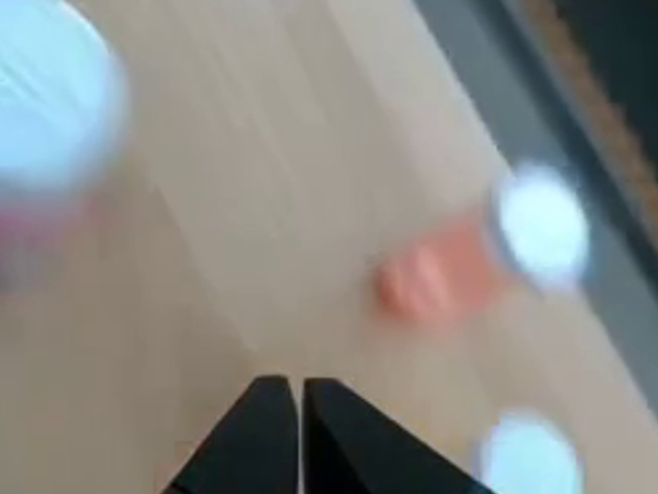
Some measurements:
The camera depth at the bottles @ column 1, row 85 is 13.9 centimetres.
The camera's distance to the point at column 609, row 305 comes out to 159.4 centimetres.
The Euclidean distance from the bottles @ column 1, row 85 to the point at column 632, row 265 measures 162.7 centimetres.
